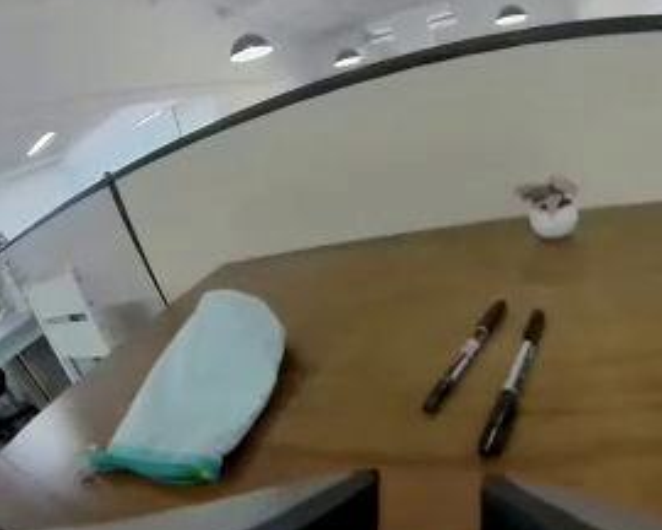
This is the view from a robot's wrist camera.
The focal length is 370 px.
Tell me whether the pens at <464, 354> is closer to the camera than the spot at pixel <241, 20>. yes
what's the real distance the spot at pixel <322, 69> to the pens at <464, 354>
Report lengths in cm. The 3D distance between the spot at pixel <322, 69> and the pens at <464, 354> comes to 617.4 centimeters.
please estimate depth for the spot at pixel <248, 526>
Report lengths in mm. Seen from the camera, the spot at pixel <248, 526> lies at a depth of 69 millimeters.
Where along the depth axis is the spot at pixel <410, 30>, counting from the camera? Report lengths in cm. The spot at pixel <410, 30> sits 476.1 centimeters from the camera.
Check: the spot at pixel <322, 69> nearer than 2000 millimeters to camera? no
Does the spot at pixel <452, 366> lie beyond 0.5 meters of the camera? no
